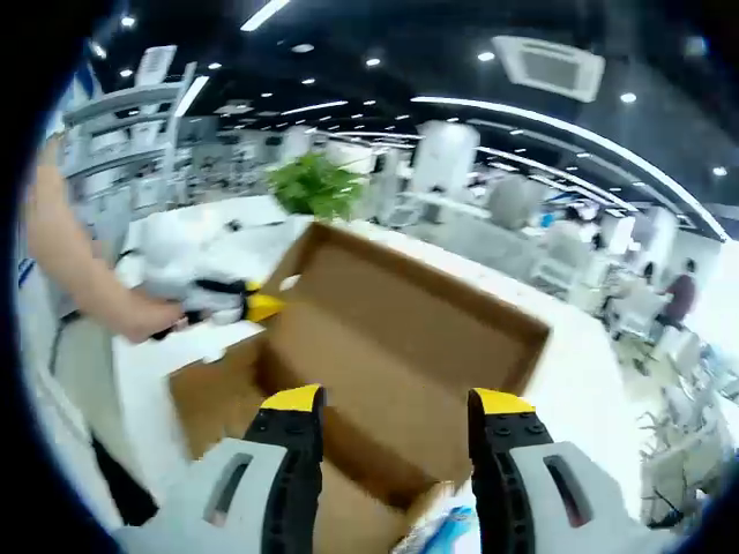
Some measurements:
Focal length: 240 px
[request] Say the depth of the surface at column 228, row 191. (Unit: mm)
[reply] It's about 4366 mm away.
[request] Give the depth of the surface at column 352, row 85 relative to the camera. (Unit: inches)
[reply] It's about 130.0 in away.
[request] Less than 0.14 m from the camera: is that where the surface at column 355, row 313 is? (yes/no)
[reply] No
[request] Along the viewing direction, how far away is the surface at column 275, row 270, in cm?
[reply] The camera is 29.0 cm from the surface at column 275, row 270.
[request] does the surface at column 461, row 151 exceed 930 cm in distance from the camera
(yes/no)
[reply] No
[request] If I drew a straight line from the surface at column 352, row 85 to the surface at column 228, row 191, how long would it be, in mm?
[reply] roughly 3510 mm
